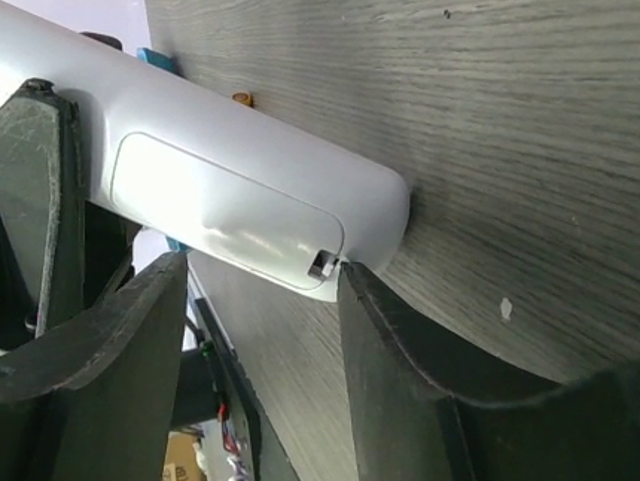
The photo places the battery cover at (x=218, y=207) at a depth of 143 millimetres.
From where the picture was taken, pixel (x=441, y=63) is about 129 millimetres away.
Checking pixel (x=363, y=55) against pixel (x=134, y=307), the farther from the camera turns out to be pixel (x=363, y=55).
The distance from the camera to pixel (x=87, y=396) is 68 millimetres.
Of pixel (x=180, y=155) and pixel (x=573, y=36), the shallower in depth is pixel (x=573, y=36).
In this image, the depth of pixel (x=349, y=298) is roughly 127 millimetres.
